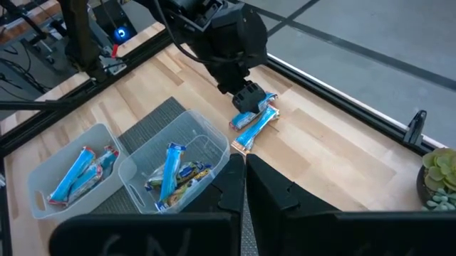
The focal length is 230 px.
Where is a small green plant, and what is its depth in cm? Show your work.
Position in the image: (439, 160)
Edges: (439, 148), (439, 188)
Span in pixels = 188 - 148 = 40 px
Actual span ≈ 5.7 cm
Depth = focal length * actual span / span in pixels = 230 * 5.7 / 40 = 32.8 cm
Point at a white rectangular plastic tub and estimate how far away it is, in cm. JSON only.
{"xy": [97, 138], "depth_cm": 55.2}
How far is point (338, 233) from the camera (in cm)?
3.8
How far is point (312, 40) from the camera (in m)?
1.906
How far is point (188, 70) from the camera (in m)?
0.696
